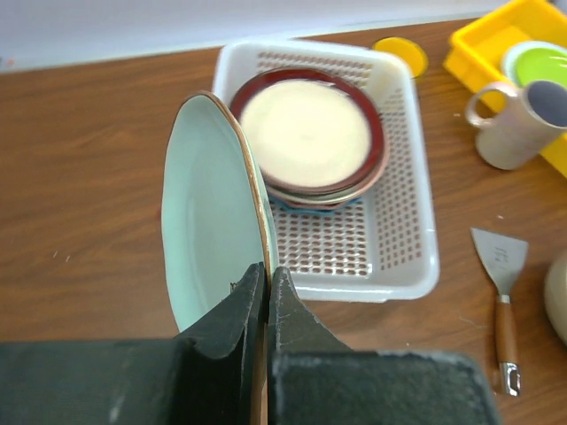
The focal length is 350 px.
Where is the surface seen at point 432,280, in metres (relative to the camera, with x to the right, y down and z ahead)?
(0.153, 0.069, 0.367)

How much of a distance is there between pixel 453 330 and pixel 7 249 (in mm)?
583

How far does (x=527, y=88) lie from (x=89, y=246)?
25.00 inches

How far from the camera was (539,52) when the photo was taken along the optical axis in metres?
0.625

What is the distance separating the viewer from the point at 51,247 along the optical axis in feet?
1.435

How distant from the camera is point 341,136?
45.0 centimetres

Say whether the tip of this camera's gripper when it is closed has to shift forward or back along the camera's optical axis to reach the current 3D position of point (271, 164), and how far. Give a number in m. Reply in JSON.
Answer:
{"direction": "forward", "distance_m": 0.274}

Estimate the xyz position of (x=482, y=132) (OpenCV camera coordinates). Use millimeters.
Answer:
(316, -136, 559)

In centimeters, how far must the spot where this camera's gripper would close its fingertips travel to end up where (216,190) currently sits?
8.5

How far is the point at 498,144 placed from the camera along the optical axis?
527 mm

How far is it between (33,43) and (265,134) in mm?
430

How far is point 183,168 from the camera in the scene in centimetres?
24.2

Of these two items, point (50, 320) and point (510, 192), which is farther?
point (510, 192)

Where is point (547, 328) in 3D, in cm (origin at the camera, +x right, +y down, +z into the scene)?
(35.5, 15.6, 46.8)

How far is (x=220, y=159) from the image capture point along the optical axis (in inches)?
8.22

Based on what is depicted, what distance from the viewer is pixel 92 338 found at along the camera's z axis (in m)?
0.403

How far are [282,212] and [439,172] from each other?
0.266 meters

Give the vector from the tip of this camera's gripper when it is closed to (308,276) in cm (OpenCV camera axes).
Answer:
(3.4, 5.6, 30.5)

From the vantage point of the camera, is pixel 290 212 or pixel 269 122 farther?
pixel 290 212

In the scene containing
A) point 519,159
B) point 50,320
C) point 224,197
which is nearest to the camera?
point 224,197

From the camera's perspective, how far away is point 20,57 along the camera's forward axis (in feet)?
1.824

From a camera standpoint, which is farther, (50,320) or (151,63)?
(151,63)

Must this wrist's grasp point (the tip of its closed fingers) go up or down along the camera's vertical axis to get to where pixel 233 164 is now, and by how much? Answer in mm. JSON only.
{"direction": "up", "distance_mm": 53}

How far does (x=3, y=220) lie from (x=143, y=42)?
35.9cm

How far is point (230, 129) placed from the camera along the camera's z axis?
0.598 feet

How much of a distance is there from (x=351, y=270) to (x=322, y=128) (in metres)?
0.192

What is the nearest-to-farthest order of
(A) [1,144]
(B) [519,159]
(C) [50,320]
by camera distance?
1. (C) [50,320]
2. (A) [1,144]
3. (B) [519,159]
